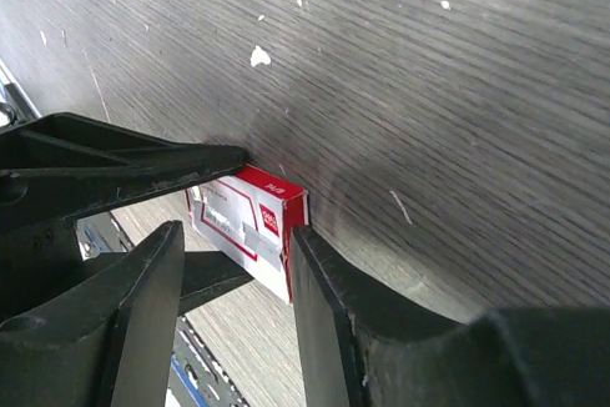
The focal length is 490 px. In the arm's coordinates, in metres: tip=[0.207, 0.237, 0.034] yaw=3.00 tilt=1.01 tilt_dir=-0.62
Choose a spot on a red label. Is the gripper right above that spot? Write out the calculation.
Red label: pixel (270, 220)
Spot straight below the gripper: (277, 215)
Offset right in the picture: about -0.004 m
Offset up in the picture: about -0.004 m
Picture right, in the arm's axes = (cos(yaw), sin(yaw)) = (cos(3.00), sin(3.00)) = (-0.990, 0.141)
Picture up, in the arm's axes = (-sin(yaw), cos(yaw)) = (-0.141, -0.990)
Move = offset right * picture right + offset up * picture up = -0.004 * (-0.990, 0.141) + (-0.004) * (-0.141, -0.990) = (0.005, 0.003) m
Target = tip + move = (0.207, 0.237) + (0.005, 0.003) = (0.212, 0.240) m
Distance to move = sqrt(0.005^2 + 0.003^2) = 0.006 m
Lined up (within 0.02 m)? 0.006 < 0.02, so yes
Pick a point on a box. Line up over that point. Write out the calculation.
Box: pixel (247, 211)
Spot straight below the gripper: (277, 215)
Offset right in the picture: about -0.016 m
Offset up in the picture: about -0.006 m
Picture right, in the arm's axes = (cos(yaw), sin(yaw)) = (cos(3.00), sin(3.00)) = (-0.990, 0.141)
Picture up, in the arm's axes = (-sin(yaw), cos(yaw)) = (-0.141, -0.990)
Move = offset right * picture right + offset up * picture up = -0.016 * (-0.990, 0.141) + (-0.006) * (-0.141, -0.990) = (0.017, 0.004) m
Target = tip + move = (0.207, 0.237) + (0.017, 0.004) = (0.224, 0.241) m
Distance to move = sqrt(0.017^2 + 0.004^2) = 0.017 m
Lined up already (within 0.02 m)? 0.017 < 0.02, so yes
